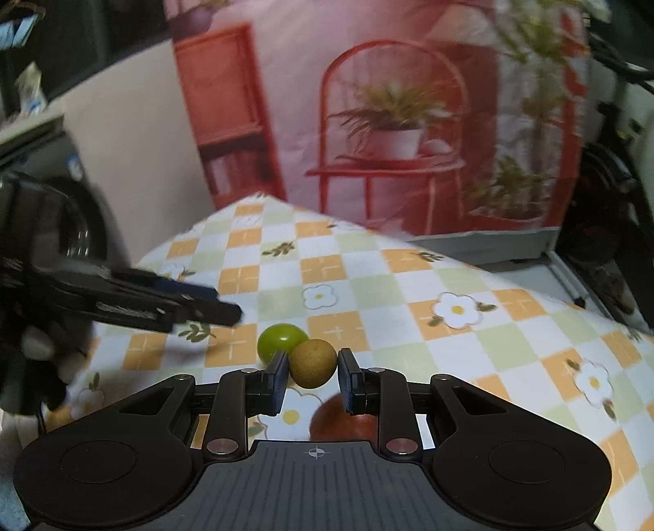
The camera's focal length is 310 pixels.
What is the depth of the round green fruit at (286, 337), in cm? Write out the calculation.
Actual size ≈ 4.4 cm
Edge pixels: (257, 350), (303, 330)
Size in the image = √((303 - 257)² + (350 - 330)²) = 50 px
Distance = focal length × actual size / size in the image = 310 × 4.4 / 50 = 27.3 cm
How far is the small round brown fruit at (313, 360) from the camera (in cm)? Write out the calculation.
Actual size ≈ 2.2 cm
Edge pixels: (313, 339), (313, 388)
Size in the image = 388 - 339 = 49 px
Distance = focal length × actual size / size in the image = 310 × 2.2 / 49 = 13.9 cm
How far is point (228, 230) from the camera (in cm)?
49.9
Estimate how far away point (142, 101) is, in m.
0.84
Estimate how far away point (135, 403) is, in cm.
7.0
